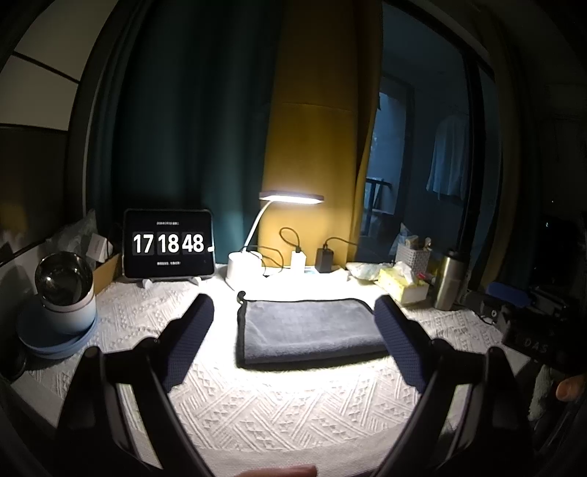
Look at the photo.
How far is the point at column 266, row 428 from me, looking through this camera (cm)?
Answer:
20.4 centimeters, roughly.
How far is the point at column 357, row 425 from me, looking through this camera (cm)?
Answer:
21.4 centimeters, roughly.
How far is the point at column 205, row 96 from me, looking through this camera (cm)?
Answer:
51.2 centimeters, roughly.
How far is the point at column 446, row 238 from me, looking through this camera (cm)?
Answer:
175.2 centimeters, roughly.
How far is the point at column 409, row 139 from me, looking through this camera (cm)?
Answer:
216.0 centimeters, roughly.
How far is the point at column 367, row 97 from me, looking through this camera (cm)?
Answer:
53.5 centimeters, roughly.
